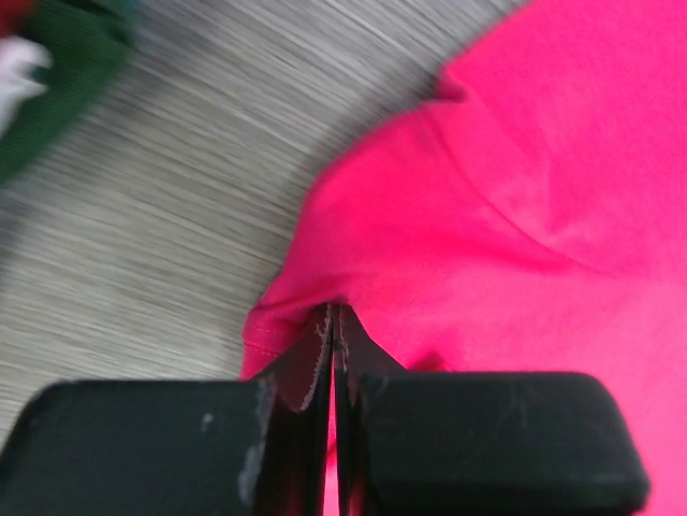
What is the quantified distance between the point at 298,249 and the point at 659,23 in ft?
0.47

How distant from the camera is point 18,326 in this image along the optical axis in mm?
130

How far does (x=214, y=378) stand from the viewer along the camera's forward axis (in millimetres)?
151

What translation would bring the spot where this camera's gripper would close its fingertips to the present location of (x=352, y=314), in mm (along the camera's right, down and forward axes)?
(6, -2, -21)

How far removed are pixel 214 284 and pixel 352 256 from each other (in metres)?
0.05

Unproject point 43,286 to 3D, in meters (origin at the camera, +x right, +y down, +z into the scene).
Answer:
(-0.092, 0.008, 0.128)

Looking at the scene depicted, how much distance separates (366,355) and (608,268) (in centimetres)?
12.8

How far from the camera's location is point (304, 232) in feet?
0.46

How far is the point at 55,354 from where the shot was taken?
0.14 m

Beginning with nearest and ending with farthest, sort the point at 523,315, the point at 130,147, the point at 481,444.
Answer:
the point at 481,444 → the point at 130,147 → the point at 523,315

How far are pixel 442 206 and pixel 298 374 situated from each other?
0.272ft

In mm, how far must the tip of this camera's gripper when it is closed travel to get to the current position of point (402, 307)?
24

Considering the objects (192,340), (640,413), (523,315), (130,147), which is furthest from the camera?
(640,413)

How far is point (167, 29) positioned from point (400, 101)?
0.230 feet

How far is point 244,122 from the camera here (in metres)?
0.13

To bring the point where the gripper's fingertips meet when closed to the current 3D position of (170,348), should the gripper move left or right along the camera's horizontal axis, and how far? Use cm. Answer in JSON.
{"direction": "left", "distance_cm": 5.6}

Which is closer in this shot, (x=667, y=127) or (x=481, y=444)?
(x=481, y=444)

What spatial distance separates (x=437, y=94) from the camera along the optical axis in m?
0.14

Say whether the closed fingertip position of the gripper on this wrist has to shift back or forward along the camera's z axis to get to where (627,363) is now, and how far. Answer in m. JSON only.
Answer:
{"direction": "forward", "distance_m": 0.048}

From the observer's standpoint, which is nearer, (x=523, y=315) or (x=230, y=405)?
(x=230, y=405)

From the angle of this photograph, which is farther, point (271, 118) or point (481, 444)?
point (271, 118)

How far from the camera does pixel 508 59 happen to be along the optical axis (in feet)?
0.44

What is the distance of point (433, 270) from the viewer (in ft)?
0.48

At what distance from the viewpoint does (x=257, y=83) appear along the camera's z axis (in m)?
0.12

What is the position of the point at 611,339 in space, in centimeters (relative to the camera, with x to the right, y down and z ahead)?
(11.9, 3.5, 18.7)

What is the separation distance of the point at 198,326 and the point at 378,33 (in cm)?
11.0

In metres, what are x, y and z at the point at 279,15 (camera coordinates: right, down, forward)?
(-0.018, -0.069, 0.118)
